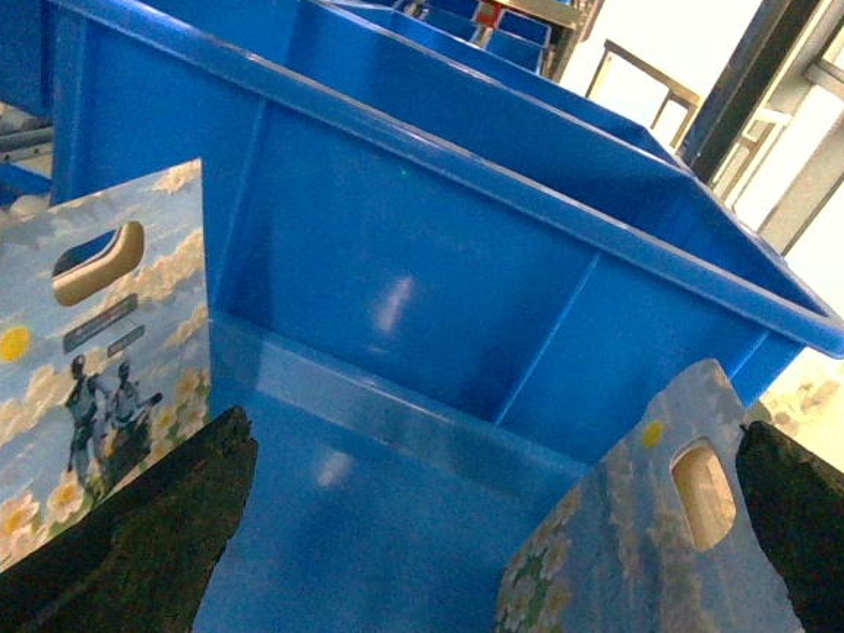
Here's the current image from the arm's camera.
Question: What's the distance from the claw tips to the flower gift bag seen at (87, 312)?
(A) 0.02 m (B) 0.08 m (C) 0.16 m (D) 0.05 m
Answer: C

